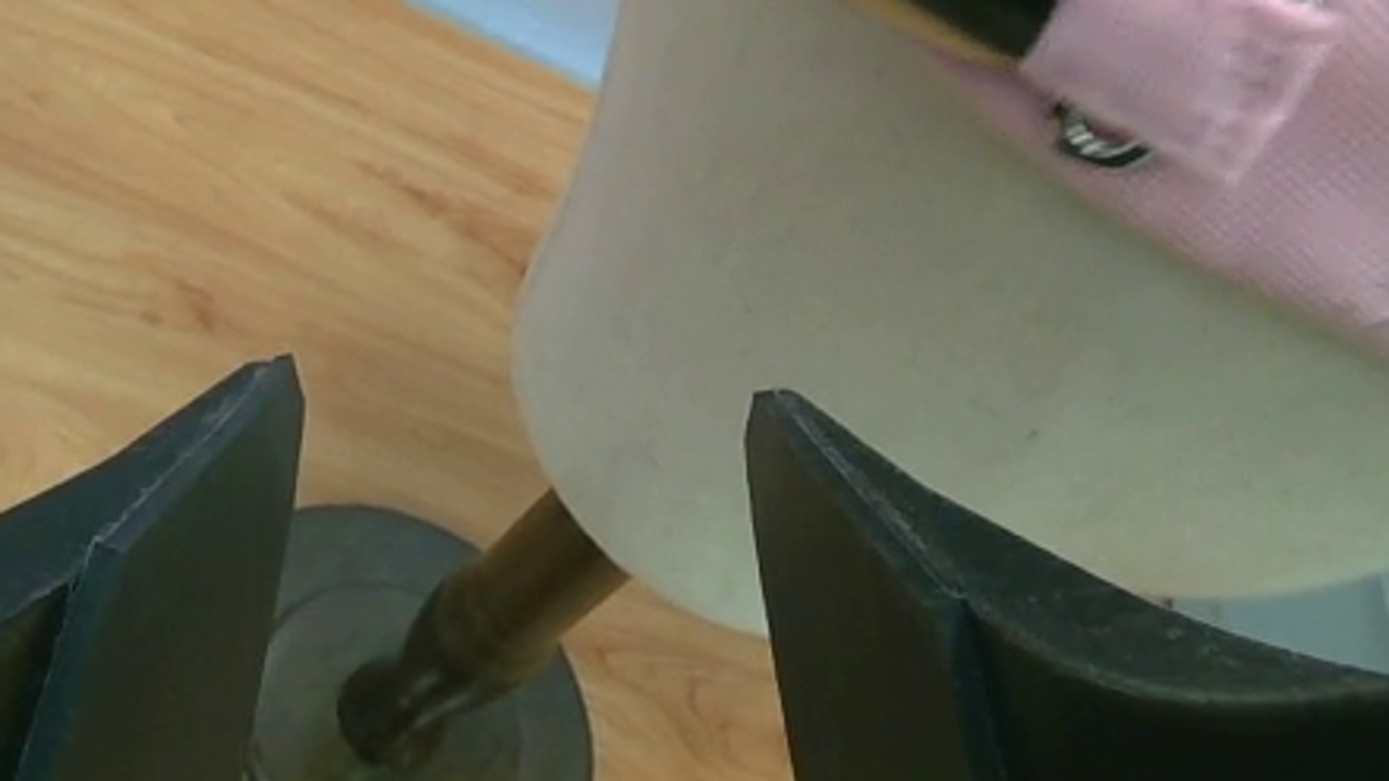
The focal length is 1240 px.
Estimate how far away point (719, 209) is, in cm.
18.4
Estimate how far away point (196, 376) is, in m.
0.453
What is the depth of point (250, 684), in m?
0.127
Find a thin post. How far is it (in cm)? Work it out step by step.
Position in the image: (511, 612)
Endpoints: (431, 597), (513, 689)
Span in the image = √((513 − 431)² + (689 − 597)²) = 123 px
True span ≈ 3.2 cm
Depth = focal length × true span ÷ span in the image = 1240 × 3.2 ÷ 123 = 32.3 cm
